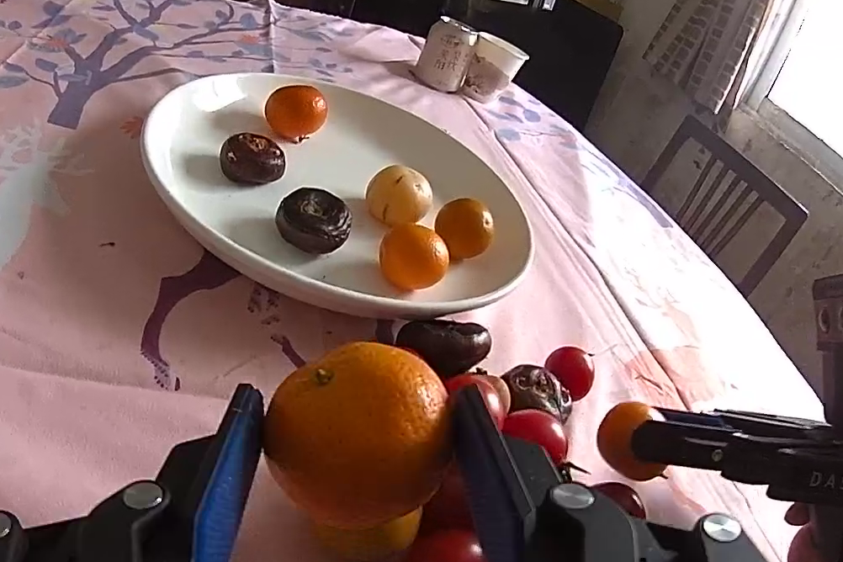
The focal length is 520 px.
Input: Does the orange @ column 356, row 443 lie farther from the camera than the white plate @ column 365, row 135, or closer to it?
Output: closer
Input: Is the orange @ column 356, row 443 too wide for a 10 cm grip?
Output: no
Input: Judging by depth from the camera, is the orange @ column 356, row 443 farther or closer than the paper cup @ column 496, row 60?
Output: closer
Input: To get to the paper cup @ column 496, row 60, must the orange @ column 356, row 443 move right or left in the picture?
Output: right
Input: Taking the white plate @ column 365, row 135 as the reference point, is the paper cup @ column 496, row 60 to the right or to the left in the picture?
Output: right
Input: From the paper cup @ column 496, row 60, which vertical direction in the image leads to the orange @ column 356, row 443? Say up or down.
Output: down
Input: If the orange @ column 356, row 443 were slid to the white plate @ column 365, row 135, which way would it move in the image, down or up?
Output: up
